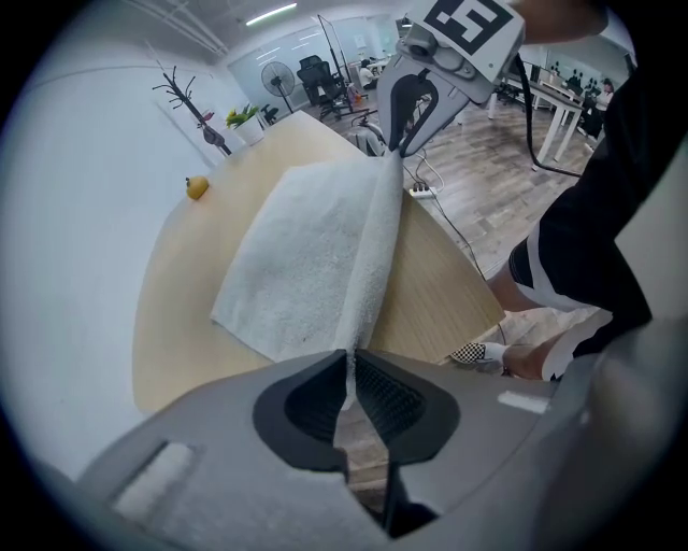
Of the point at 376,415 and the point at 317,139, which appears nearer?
the point at 376,415

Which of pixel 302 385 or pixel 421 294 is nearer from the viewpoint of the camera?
pixel 302 385

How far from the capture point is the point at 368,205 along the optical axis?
7.32 inches

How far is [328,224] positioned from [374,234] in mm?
66

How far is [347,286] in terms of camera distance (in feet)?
0.501

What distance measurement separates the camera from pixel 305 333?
14.6cm

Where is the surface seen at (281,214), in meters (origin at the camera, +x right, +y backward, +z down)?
(-0.098, -0.230, -0.088)

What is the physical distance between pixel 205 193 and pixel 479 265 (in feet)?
4.522

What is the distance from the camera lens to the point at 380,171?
20.5 centimetres

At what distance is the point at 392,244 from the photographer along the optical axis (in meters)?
0.152

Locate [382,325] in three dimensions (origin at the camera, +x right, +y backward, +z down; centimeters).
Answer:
(3.0, -13.0, 4.5)

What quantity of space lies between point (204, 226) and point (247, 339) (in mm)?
361

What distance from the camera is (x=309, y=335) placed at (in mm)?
145

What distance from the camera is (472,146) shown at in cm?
116.1

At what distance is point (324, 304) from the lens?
153 mm

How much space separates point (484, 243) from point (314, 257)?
1.113 m

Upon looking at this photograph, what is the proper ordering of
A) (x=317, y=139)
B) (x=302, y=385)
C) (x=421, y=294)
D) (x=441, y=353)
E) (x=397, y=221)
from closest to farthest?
(x=302, y=385)
(x=441, y=353)
(x=421, y=294)
(x=397, y=221)
(x=317, y=139)
